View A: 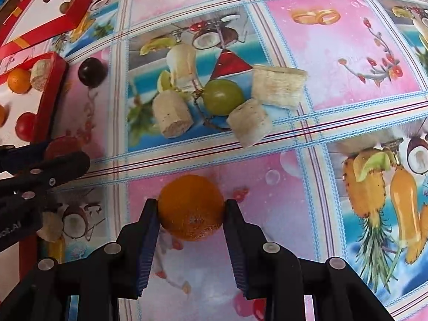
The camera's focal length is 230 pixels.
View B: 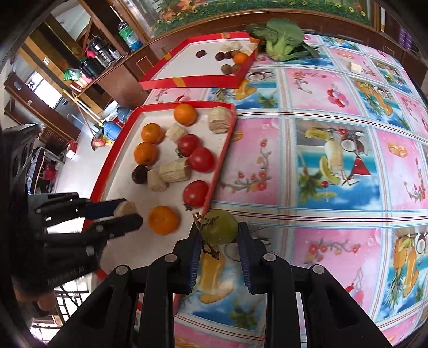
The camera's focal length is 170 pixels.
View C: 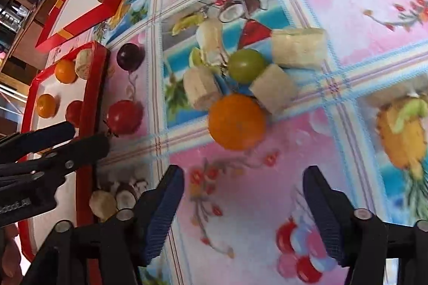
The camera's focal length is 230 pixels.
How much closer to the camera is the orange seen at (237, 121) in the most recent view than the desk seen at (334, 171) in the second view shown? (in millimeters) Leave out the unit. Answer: 32
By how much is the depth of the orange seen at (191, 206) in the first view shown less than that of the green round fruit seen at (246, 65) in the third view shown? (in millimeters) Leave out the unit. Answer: 50
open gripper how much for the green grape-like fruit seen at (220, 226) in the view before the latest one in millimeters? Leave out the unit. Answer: 26
